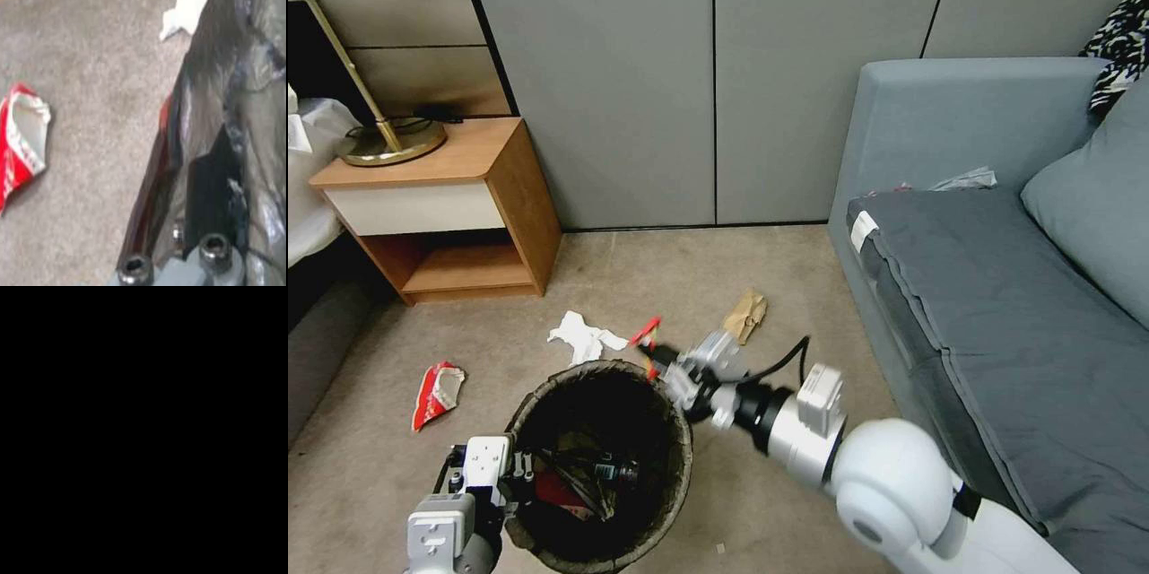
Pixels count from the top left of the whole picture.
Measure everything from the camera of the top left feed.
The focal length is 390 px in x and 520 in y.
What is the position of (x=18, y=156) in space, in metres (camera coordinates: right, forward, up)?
(-0.180, 0.613, -0.016)

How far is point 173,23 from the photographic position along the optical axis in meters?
0.684

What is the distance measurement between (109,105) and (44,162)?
12.4 cm

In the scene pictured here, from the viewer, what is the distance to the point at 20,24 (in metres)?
0.848

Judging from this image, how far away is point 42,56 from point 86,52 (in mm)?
93

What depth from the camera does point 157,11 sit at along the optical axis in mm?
736

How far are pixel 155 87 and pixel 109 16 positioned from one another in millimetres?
180

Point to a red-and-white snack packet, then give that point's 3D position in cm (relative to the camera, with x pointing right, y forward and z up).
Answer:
(15,142), at (-18.5, 61.4, 0.0)

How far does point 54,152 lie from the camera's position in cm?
66.6

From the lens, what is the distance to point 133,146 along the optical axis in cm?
61.9

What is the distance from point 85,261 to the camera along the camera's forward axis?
561 mm

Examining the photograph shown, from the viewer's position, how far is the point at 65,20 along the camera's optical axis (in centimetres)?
80.9

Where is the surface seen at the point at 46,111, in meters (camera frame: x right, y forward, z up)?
(-0.155, 0.682, 0.038)

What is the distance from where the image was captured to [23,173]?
0.617 meters

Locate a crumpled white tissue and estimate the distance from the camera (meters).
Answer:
(184,6), 0.687 meters

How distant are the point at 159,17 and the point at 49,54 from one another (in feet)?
0.710

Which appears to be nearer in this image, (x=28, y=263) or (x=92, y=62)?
(x=28, y=263)
